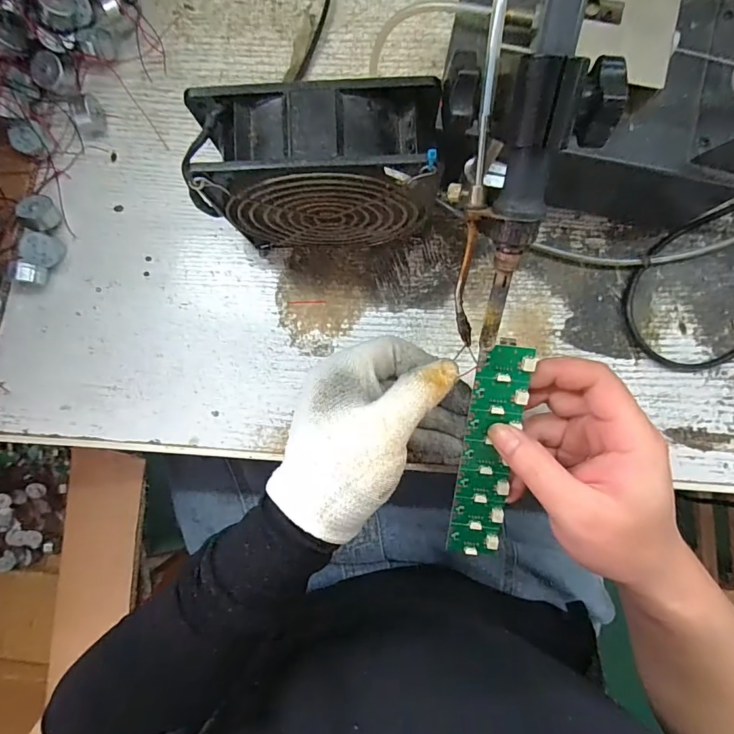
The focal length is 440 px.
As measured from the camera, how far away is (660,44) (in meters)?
0.22

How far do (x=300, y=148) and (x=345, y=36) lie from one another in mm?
192

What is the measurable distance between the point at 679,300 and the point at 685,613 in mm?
200

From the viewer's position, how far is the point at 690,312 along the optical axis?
310 mm

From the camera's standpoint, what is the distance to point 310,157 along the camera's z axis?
20.2 centimetres

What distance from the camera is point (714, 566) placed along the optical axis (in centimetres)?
88.2

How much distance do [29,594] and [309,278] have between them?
0.65m

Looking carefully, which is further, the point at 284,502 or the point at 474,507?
the point at 474,507

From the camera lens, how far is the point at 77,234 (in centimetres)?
32.4

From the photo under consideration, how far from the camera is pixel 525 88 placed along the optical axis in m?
0.17

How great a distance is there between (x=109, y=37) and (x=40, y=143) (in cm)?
9.1

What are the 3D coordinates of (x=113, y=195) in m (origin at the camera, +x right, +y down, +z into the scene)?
(-0.186, -0.126, 0.325)

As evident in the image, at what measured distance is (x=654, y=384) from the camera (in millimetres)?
309

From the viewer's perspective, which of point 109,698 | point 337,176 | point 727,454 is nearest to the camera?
point 337,176

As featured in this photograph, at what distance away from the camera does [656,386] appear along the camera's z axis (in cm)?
30.9

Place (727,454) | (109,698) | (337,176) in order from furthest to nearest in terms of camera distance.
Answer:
(727,454) > (109,698) > (337,176)

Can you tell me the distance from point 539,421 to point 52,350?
0.34 metres

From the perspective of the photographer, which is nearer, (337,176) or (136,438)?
(337,176)

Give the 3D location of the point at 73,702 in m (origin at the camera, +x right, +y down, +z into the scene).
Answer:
(-0.181, 0.207, 0.272)

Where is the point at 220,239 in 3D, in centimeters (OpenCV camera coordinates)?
(-10.7, -9.3, 32.3)

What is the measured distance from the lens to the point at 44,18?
0.30 metres

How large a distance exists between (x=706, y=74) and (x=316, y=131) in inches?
8.80
